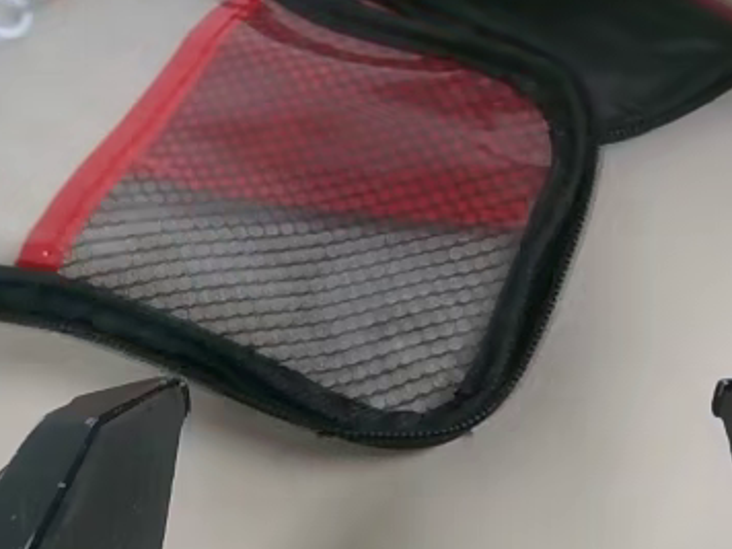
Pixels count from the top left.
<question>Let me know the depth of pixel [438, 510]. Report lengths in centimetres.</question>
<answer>15</answer>
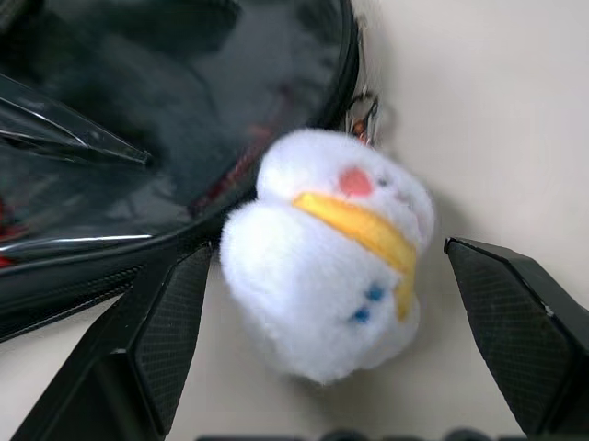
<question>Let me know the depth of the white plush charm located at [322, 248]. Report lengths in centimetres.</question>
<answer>8</answer>
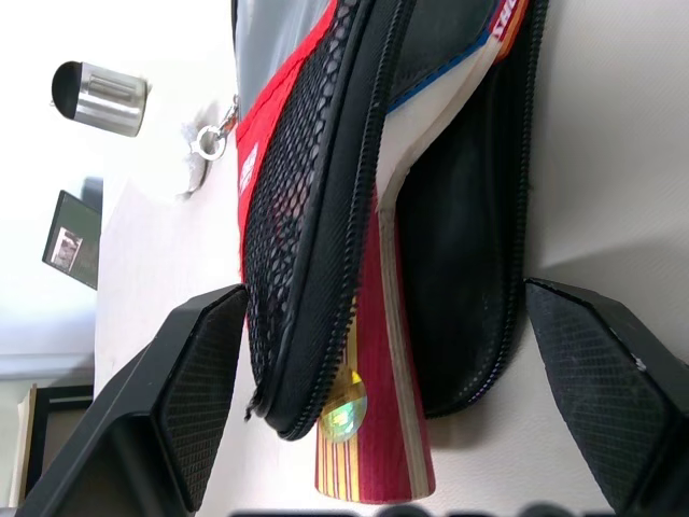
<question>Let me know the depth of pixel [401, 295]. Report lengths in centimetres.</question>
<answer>11</answer>
